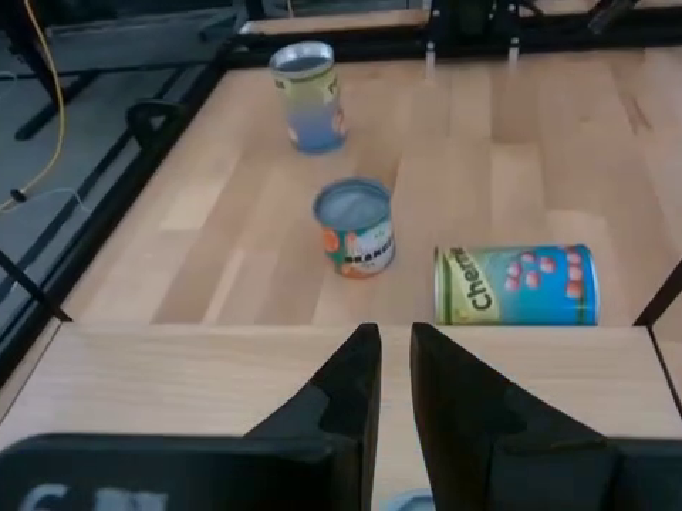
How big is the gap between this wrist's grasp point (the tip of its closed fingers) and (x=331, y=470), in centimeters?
7.5

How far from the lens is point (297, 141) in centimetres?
51.6

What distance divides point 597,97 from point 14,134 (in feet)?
9.799

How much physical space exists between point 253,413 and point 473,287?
15.5 centimetres

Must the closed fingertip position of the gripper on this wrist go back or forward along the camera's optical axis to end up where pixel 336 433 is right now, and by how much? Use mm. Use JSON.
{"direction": "back", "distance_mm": 51}

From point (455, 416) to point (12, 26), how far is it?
3.120 metres

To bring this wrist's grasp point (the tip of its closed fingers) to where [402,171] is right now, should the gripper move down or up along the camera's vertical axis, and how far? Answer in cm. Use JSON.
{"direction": "up", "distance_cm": 10.8}

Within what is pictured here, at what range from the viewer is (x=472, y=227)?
409 millimetres

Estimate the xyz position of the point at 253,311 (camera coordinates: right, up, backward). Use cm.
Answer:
(-7.2, -4.7, -38.2)

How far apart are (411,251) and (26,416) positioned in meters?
0.304

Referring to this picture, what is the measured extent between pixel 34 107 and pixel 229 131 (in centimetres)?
285.9

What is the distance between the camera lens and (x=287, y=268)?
0.409m

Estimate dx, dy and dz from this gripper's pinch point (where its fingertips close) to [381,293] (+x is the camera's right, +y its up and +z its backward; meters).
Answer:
(0.021, -0.011, -0.267)

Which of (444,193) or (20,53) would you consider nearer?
(444,193)

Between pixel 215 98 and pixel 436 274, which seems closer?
pixel 436 274

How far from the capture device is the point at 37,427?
28.8 cm

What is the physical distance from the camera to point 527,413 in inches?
2.49

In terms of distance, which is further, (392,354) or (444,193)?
(444,193)

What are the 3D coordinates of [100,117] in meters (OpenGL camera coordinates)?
(-1.331, 0.766, -2.559)

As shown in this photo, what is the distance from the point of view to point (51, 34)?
3.670m

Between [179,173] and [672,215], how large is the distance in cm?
49.8

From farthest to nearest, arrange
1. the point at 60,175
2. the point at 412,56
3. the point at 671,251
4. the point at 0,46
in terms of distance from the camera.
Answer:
the point at 0,46, the point at 60,175, the point at 412,56, the point at 671,251

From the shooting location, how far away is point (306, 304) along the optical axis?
1.246 ft

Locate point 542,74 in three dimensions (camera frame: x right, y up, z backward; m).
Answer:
(0.250, 0.225, -0.566)

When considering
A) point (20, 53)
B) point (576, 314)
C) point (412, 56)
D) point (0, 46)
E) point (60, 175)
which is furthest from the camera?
point (0, 46)

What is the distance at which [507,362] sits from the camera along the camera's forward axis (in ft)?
0.882

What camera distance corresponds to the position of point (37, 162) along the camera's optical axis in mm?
2315
